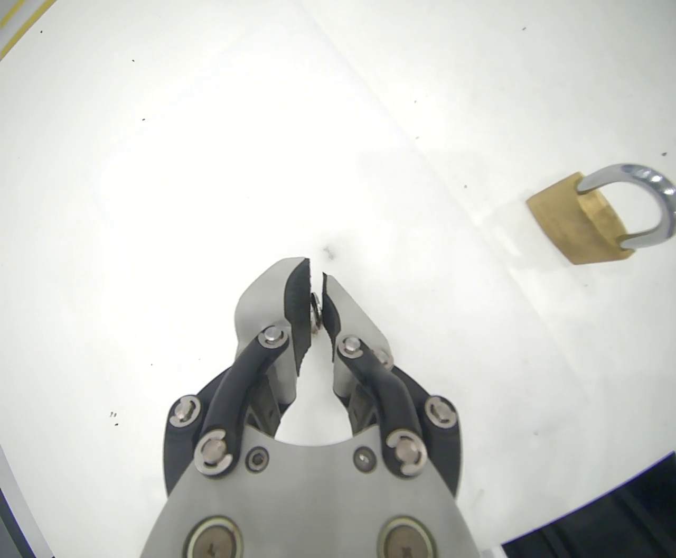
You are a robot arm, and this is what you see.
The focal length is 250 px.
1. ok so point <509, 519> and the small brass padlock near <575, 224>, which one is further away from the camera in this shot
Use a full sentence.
Seen from the camera, of point <509, 519> and the small brass padlock near <575, 224> the further one is point <509, 519>.
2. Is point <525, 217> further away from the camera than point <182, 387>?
No.
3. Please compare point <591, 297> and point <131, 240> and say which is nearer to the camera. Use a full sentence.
Comparing how far point <591, 297> and point <131, 240> are from the camera, the nearer is point <591, 297>.
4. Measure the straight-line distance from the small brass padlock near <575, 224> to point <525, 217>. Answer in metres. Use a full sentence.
The actual distance between the small brass padlock near <575, 224> and point <525, 217> is close to 0.027 m.
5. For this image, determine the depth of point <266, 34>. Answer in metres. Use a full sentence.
The depth of point <266, 34> is 0.167 m.
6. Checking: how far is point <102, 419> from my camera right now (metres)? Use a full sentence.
The distance between the lens and point <102, 419> is 0.188 m.
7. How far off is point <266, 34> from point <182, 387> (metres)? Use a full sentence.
The real-world distance between point <182, 387> and point <266, 34> is approximately 0.255 m.
